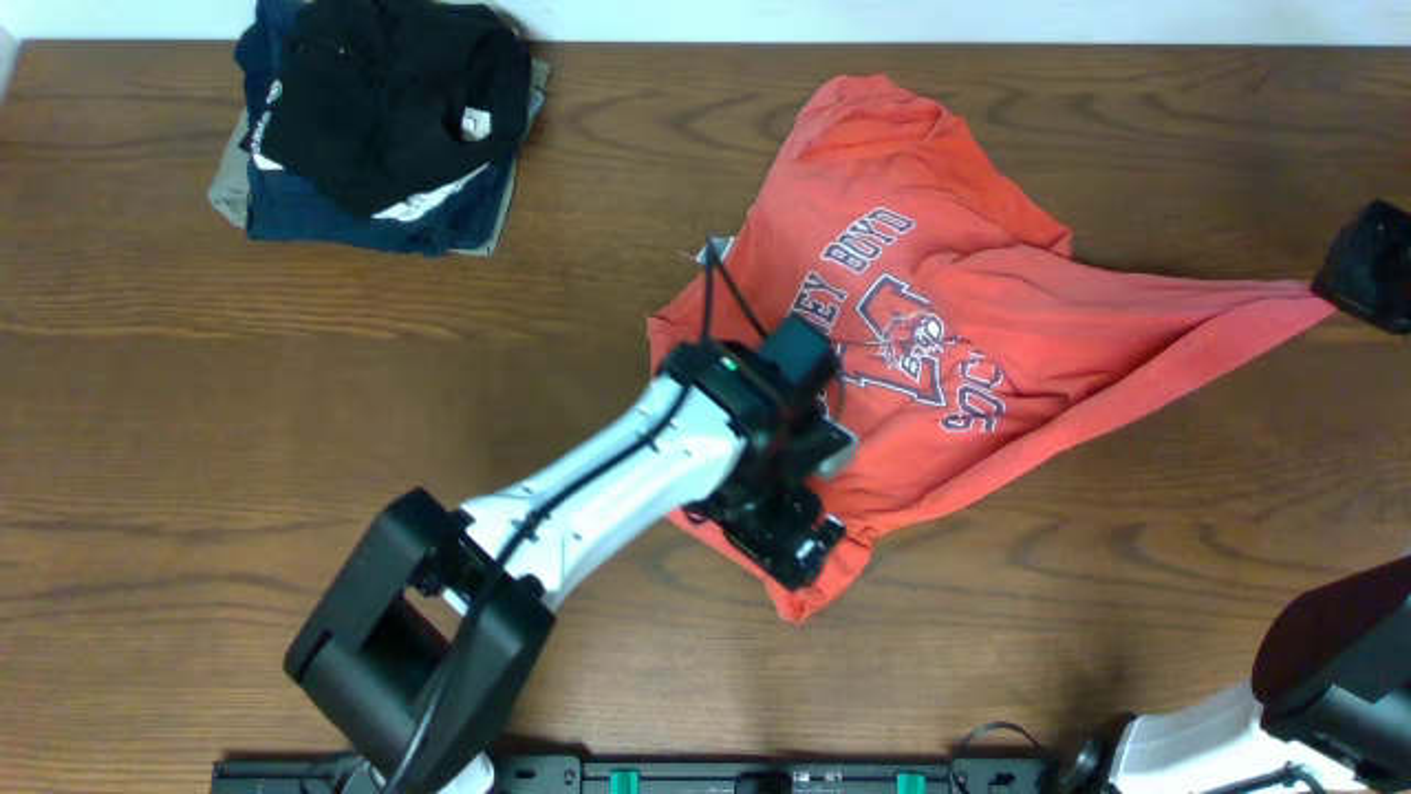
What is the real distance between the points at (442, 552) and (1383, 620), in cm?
41.1
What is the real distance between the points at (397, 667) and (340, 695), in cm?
2.8
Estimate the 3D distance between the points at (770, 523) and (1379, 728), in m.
0.388
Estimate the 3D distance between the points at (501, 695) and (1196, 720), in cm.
42.1
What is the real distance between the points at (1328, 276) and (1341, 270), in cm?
0.9
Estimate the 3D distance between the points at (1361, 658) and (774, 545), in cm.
37.5
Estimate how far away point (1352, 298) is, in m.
0.661
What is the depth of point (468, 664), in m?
0.432
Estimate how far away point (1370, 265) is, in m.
0.659
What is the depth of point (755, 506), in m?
0.716
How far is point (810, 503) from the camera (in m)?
0.740
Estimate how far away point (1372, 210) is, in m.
0.657
